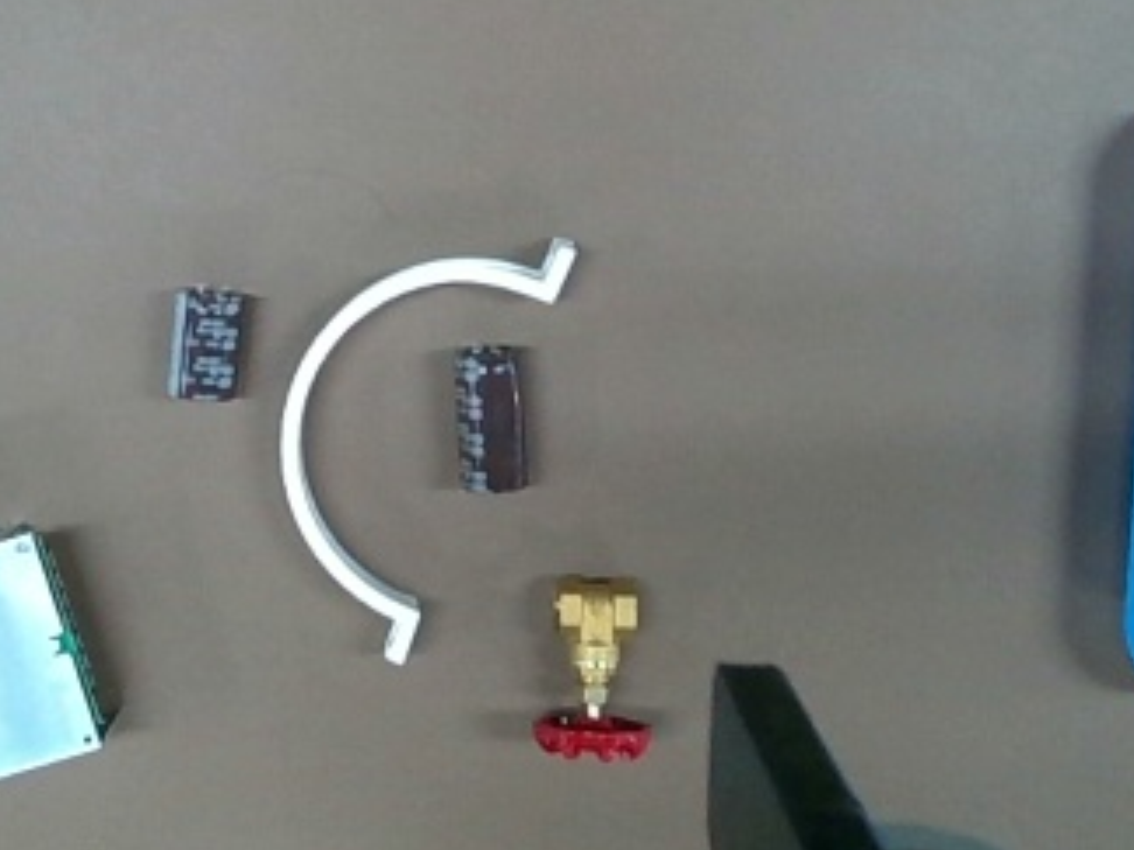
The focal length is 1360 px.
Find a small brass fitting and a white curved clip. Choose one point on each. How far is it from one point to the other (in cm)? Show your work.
Small brass fitting: pixel (600, 610), depth ≈ 59.1 cm
White curved clip: pixel (460, 271), depth ≈ 58.8 cm
Difference across the image ≈ 16.0 cm
Depth difference = 59.1 - 58.8 = 0.3 cm
Straight-line distance = √(difference across the image² + depth difference²) = √(16.0² + 0.3²) = 16.0 cm
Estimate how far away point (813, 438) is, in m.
0.612
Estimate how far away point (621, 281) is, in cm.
61.1
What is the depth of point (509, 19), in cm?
60.7
